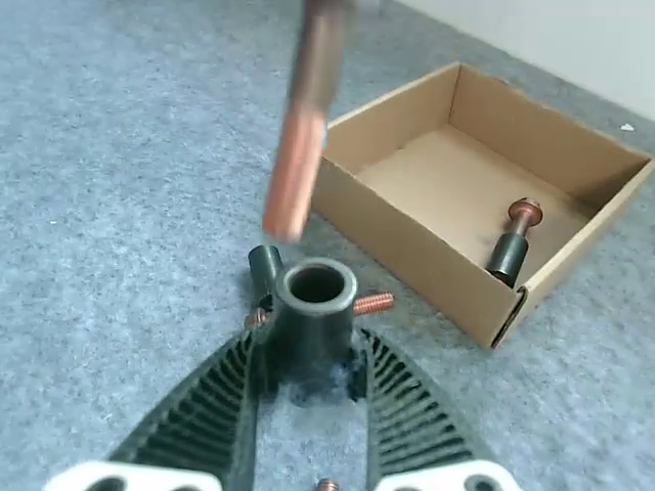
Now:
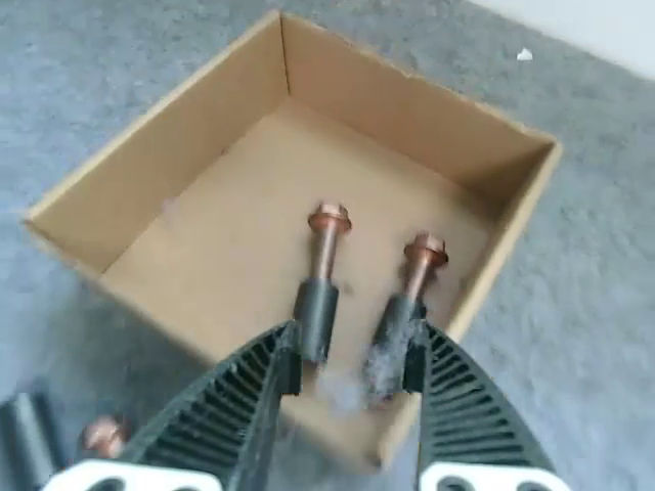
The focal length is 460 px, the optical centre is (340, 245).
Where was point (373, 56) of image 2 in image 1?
[522, 94]
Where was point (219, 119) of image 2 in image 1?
[406, 121]
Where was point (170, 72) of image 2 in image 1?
[363, 99]
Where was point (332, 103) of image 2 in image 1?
[480, 129]
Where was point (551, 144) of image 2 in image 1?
[647, 160]
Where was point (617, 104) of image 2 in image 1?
out of view
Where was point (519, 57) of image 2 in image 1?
[622, 128]
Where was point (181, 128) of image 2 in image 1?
[387, 117]
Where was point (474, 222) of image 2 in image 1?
[582, 220]
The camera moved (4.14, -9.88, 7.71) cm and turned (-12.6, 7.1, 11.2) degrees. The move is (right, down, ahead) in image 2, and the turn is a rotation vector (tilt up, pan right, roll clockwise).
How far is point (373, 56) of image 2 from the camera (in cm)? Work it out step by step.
Same point in image 1: (522, 94)
Lens distortion: small
With the camera's turn undone = (522, 94) rotated by (12.6, -7.1, -11.2) degrees = (430, -51)
Parallax in y = -51 − 56 = -107 px
Pixels from centre = -51 − 245 = -296 px
Depth = (focal length × move down − pixels from centre × move ahead) ÷ parallax = (460 × (-9.88) − (-296) × 7.71) ÷ (-107) = (-4544.8 − (-2282.16)) ÷ (-107) = -2262.64 ÷ (-107) = 21.1 cm
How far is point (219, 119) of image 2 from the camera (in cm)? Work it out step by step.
Same point in image 1: (406, 121)
Lens distortion: small
With the camera's turn undone = (406, 121) rotated by (12.6, -7.1, -11.2) degrees = (314, 0)
Parallax in y = 0 − 119 = -119 px
Pixels from centre = 0 − 245 = -245 px
Depth = (focal length × move down − pixels from centre × move ahead) ÷ parallax = (460 × (-9.88) − (-245) × 7.71) ÷ (-119) = (-4544.8 − (-1888.95)) ÷ (-119) = -2655.85 ÷ (-119) = 22.3 cm
